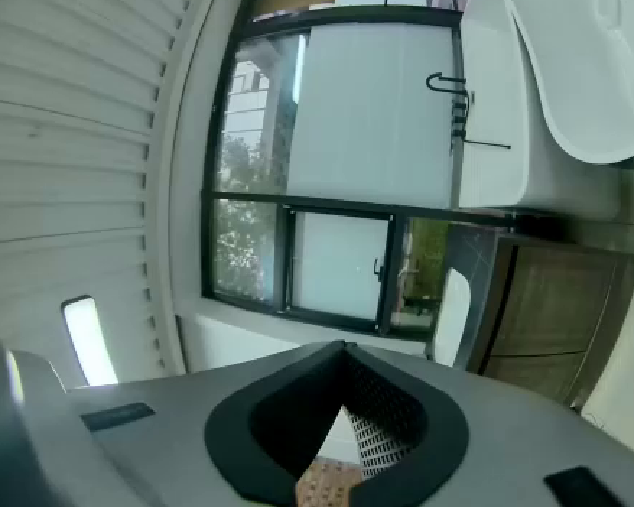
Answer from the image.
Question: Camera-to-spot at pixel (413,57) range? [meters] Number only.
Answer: 1.73

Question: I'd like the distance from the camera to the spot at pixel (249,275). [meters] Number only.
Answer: 2.70

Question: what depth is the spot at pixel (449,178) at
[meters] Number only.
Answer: 1.88

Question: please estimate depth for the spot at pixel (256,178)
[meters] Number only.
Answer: 2.48

